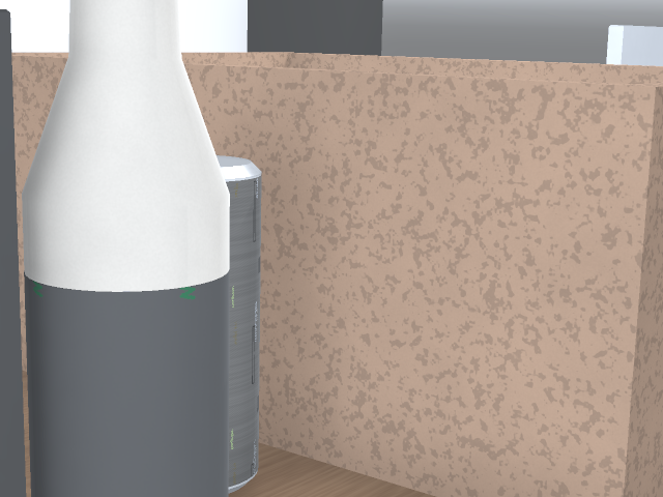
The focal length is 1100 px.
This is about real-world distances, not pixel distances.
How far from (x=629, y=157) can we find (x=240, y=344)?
6.47 inches

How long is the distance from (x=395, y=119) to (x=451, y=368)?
101mm

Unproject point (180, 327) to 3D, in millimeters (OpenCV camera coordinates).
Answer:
(-42, 22, 307)

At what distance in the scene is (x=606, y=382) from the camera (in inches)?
15.67

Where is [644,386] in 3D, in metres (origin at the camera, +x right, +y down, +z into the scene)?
(0.115, 0.051, 0.404)

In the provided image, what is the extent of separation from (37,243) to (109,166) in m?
0.03

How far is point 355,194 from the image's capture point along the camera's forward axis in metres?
0.45

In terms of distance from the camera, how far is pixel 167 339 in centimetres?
30.5

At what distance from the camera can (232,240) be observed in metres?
0.42

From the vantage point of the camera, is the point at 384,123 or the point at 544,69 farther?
the point at 544,69

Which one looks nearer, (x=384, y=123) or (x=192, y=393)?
(x=192, y=393)

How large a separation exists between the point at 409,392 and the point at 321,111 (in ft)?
0.40

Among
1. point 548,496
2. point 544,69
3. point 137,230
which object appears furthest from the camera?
point 544,69

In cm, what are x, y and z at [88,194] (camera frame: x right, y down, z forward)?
(-6.5, -1.5, 29.5)

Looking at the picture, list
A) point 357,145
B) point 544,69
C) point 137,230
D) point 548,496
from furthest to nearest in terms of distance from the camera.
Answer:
point 544,69
point 357,145
point 548,496
point 137,230

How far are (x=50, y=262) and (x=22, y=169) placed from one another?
0.956 ft

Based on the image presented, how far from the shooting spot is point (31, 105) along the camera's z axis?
1.855 feet

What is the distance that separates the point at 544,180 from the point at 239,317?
12.9 centimetres

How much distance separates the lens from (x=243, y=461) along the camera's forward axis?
446 mm

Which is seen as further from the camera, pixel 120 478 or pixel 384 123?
pixel 384 123

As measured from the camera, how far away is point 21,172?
578 millimetres

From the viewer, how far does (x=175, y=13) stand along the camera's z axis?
0.31 metres

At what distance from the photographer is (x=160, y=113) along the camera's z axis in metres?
0.30
